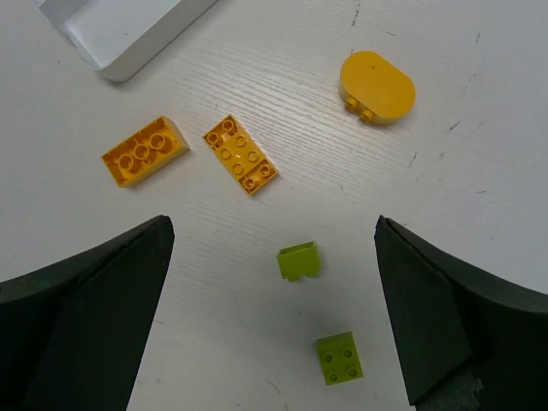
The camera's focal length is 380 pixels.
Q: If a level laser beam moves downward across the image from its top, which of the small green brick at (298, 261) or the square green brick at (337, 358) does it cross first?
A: the small green brick
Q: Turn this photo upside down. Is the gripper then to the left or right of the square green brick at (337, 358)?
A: right
